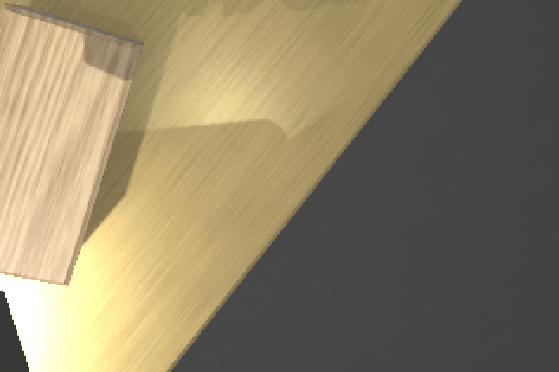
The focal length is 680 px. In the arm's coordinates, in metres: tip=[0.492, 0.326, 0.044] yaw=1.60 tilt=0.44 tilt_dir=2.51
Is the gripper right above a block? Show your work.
Block: at (35, 146)
Spot straight below the gripper: (247, 163)
Offset right in the image ≈ -0.060 m
Offset up in the image ≈ 0.016 m
Image right, in the arm's axes = (cos(yaw), sin(yaw)) = (cos(1.60), sin(1.60)) = (-0.029, 1.000)
Image up, in the arm's axes = (-sin(yaw), cos(yaw)) = (-1.000, -0.029)
Move = offset right × image right + offset up × image up = -0.060 × (-0.029, 1.000) + 0.016 × (-1.000, -0.029) = (-0.014, -0.060) m
New position = tip + move = (0.492, 0.326) + (-0.014, -0.060) = (0.478, 0.266) m
Distance to move = √((-0.014)² + (-0.060)²) = 0.062 m
Lined up (within 0.02 m)? 0.062 ≥ 0.02, so no
